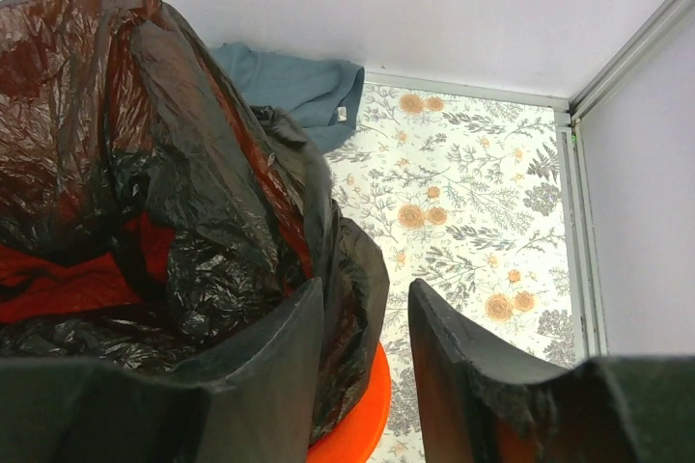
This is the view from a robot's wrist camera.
In the photo, the trash bag near column 69, row 219 is found to the left of the gripper.
Measured along the approach axis, the fingertips are short of the trash bag near column 69, row 219 by 3.5 inches.
